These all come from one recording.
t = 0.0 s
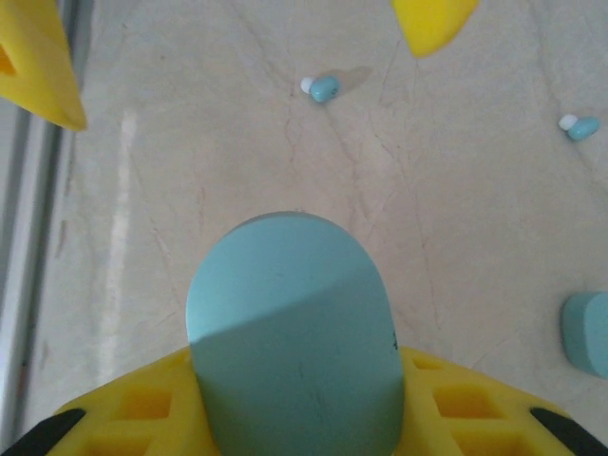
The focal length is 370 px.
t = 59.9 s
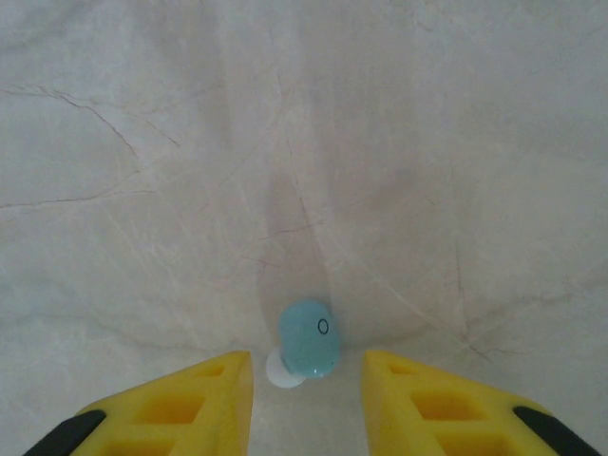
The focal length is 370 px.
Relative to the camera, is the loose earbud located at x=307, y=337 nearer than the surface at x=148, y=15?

Yep.

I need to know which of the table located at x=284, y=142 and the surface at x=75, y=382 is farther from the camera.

The surface at x=75, y=382.

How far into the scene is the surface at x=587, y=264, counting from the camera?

~9.1 centimetres.

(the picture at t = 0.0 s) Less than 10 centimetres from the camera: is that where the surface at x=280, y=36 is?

Nope.

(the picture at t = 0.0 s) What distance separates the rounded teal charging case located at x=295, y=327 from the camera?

~7.0 centimetres.

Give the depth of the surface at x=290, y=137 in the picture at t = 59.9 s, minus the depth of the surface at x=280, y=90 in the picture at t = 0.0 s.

-16.7 centimetres.

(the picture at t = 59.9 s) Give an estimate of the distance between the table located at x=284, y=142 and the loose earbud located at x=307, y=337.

~5.7 centimetres.

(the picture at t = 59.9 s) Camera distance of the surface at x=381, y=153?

~10.4 centimetres.

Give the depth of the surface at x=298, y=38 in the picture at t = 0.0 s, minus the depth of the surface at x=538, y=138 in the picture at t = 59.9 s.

19.2 centimetres.

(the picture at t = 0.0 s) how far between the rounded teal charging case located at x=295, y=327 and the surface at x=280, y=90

~24.2 centimetres.

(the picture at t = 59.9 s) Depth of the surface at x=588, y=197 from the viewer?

~9.0 centimetres.

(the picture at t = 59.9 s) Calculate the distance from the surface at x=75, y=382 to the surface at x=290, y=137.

~12.3 centimetres.

